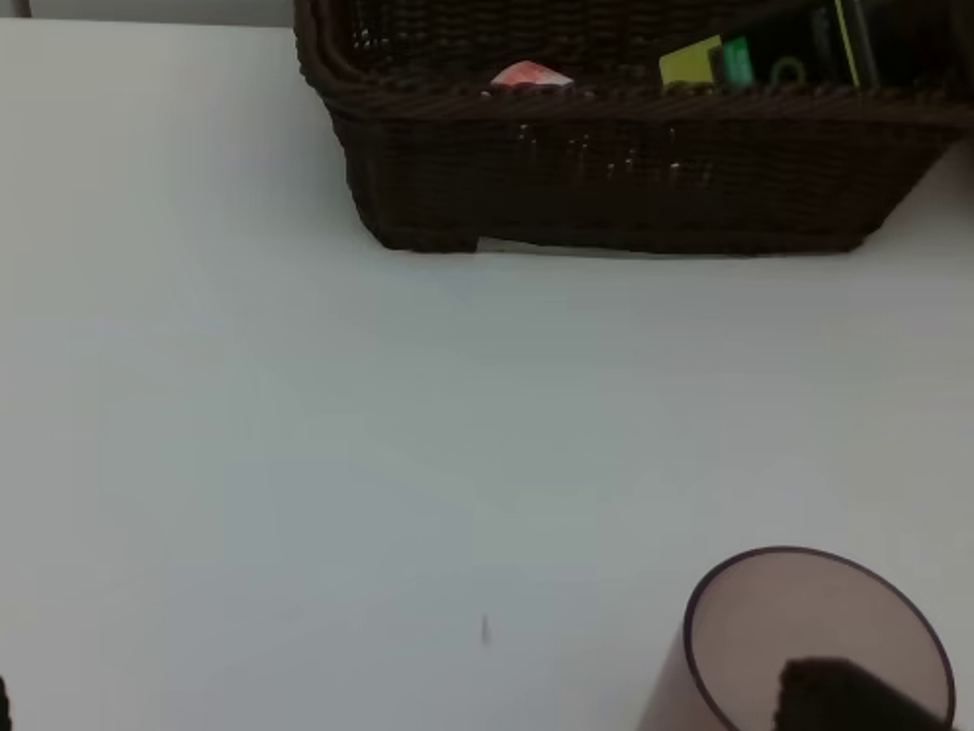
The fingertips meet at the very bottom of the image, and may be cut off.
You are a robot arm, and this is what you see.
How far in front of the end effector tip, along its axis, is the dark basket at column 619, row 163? That'd be 394 mm.
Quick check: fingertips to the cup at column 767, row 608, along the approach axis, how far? 186 mm along the approach axis.
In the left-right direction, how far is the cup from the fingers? About 113 mm to the right, I think.
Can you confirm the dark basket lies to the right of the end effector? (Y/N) Y.
